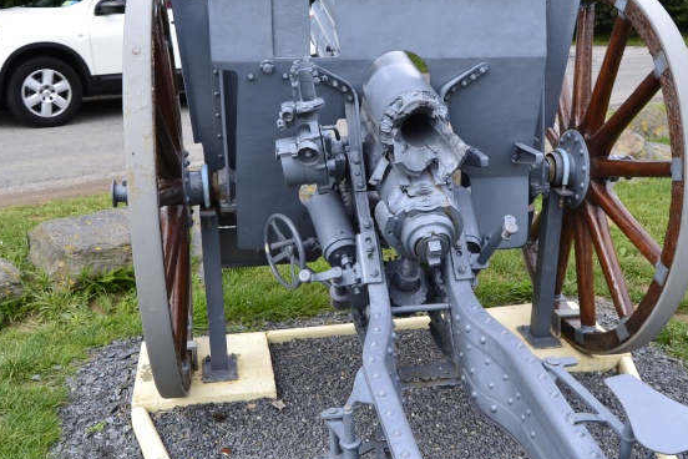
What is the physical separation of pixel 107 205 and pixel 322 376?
299 cm

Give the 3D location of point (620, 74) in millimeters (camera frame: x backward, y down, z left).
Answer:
(-12798, -2485, -4421)

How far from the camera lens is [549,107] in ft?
11.6

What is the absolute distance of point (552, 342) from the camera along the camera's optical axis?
12.9ft

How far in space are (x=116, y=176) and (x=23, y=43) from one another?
249 cm

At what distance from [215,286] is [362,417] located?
0.83 meters

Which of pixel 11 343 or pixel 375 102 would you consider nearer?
pixel 375 102

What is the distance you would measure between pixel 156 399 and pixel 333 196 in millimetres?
1258

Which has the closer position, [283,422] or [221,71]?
[221,71]

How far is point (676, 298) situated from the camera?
3003mm

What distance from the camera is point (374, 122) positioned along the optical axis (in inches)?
105

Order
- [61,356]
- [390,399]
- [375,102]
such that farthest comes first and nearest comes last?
[61,356], [375,102], [390,399]

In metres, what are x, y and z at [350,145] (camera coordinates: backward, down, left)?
(-2.81, -0.29, -0.02)

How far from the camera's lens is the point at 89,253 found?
15.0ft

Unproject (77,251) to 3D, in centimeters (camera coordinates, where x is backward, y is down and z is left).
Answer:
(-455, 12, 148)

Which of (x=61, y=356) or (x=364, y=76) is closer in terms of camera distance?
(x=364, y=76)

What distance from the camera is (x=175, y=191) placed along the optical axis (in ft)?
10.7

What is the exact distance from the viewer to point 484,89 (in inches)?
118

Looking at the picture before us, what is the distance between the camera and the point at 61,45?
869 cm

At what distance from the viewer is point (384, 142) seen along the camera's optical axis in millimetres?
2513

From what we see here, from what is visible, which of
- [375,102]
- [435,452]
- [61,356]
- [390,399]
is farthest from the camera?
[61,356]

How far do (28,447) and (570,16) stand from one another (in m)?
2.79

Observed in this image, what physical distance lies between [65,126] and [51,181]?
7.55 feet
